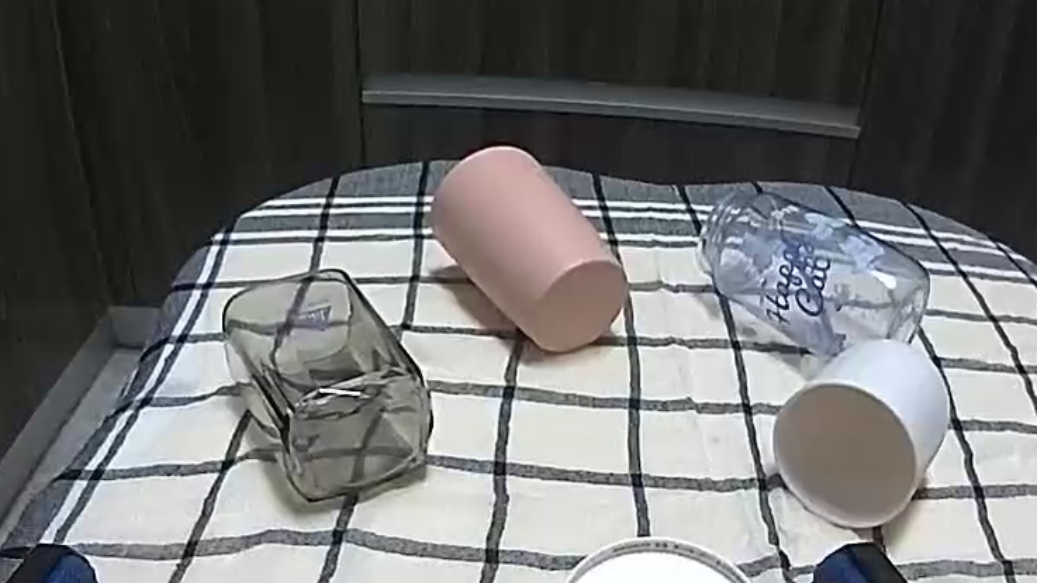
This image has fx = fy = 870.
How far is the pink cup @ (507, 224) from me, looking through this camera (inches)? About 17.5 inches
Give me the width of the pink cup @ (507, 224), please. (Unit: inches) About 2.6 inches
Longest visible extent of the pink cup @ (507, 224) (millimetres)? About 122 millimetres
